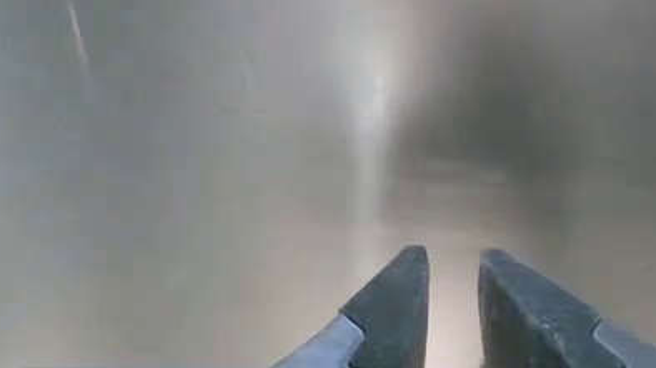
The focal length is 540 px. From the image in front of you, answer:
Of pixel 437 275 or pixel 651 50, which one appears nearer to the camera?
pixel 651 50

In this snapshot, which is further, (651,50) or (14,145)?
(14,145)

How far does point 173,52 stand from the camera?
0.517ft

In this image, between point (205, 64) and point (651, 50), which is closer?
point (651, 50)

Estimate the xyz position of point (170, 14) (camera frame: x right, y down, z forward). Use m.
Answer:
(-0.043, -0.047, 0.155)

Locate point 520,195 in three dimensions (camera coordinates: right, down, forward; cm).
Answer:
(5.3, 0.3, 14.2)

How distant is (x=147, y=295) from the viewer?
6.98 inches

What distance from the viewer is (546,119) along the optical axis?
136mm

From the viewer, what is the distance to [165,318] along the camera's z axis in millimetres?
178

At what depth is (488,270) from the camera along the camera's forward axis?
3.60 inches

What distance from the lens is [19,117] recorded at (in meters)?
0.174

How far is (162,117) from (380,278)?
0.327ft

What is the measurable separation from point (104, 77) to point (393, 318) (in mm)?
127

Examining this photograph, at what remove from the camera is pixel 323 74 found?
0.486ft

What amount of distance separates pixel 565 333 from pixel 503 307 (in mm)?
17

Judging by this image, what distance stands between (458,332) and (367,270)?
0.032 meters

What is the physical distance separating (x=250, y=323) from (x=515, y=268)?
10.3cm

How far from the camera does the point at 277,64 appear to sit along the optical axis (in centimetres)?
15.1

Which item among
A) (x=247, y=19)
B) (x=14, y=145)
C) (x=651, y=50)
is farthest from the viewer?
(x=14, y=145)

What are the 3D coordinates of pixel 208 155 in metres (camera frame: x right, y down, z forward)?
(-0.033, -0.008, 0.162)

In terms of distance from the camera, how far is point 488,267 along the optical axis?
3.64 inches

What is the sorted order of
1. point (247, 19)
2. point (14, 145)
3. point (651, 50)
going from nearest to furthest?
1. point (651, 50)
2. point (247, 19)
3. point (14, 145)

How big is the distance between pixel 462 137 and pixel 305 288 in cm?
6.5
